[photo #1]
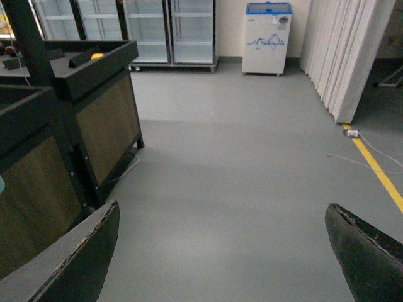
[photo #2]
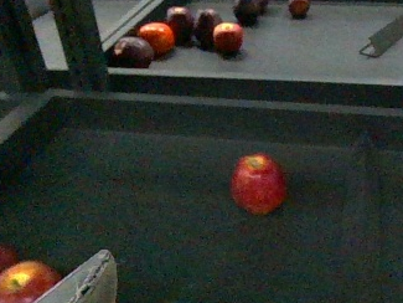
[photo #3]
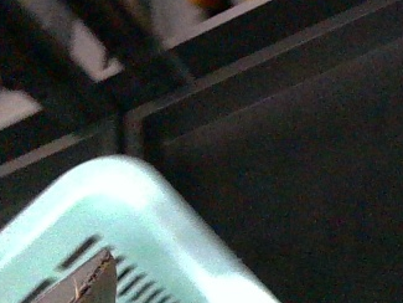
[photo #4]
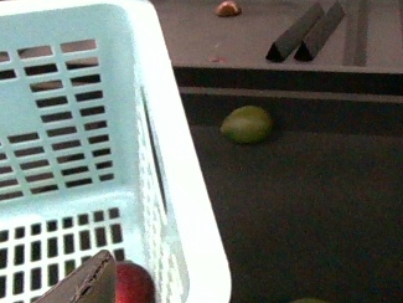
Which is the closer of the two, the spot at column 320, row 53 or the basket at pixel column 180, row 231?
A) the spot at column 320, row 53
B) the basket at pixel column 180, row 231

B

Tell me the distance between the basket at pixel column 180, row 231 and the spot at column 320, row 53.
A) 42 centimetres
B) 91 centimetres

B

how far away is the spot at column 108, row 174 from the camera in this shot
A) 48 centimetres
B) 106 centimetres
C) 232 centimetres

A

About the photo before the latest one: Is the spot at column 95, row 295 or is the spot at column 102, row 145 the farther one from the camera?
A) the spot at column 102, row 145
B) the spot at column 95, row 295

A

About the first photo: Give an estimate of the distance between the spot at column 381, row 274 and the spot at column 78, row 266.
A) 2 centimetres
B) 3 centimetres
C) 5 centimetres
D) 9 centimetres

D

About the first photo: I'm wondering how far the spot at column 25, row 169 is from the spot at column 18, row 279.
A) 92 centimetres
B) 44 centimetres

A

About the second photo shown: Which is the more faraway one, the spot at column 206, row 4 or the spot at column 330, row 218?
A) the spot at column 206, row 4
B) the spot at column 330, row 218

A

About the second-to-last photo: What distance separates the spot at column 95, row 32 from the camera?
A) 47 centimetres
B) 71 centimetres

B

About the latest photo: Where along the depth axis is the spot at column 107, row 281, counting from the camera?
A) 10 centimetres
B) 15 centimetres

A

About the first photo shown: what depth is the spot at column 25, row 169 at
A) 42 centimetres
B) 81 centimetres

B

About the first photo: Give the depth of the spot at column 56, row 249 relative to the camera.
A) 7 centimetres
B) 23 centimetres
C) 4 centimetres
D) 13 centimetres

A

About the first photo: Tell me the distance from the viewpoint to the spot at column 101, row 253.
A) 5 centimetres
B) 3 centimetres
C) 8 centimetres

C

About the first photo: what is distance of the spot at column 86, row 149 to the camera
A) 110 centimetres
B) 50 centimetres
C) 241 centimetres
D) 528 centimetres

A

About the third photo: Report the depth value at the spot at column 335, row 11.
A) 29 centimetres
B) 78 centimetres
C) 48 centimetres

B

